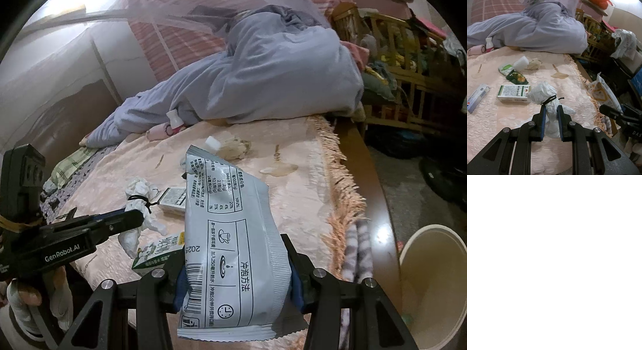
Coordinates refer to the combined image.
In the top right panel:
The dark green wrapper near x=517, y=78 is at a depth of 10.8 inches.
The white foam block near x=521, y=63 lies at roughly 11.2 inches from the camera.
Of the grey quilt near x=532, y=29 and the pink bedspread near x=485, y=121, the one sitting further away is the grey quilt.
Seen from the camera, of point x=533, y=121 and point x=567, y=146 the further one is point x=567, y=146.
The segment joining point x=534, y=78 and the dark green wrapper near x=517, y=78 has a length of 2.6 inches.
